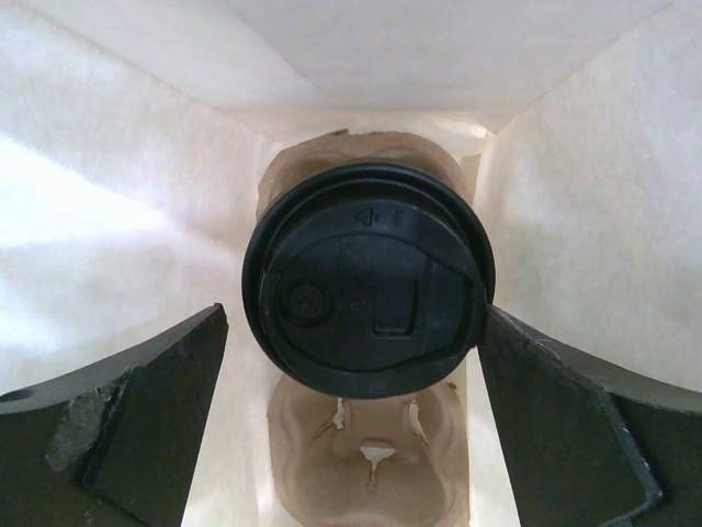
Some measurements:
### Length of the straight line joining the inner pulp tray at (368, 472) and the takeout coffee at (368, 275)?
~19.0 centimeters

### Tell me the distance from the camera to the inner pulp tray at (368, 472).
~26.8 centimeters

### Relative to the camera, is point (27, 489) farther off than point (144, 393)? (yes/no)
no

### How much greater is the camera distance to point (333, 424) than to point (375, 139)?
~3.8 centimeters

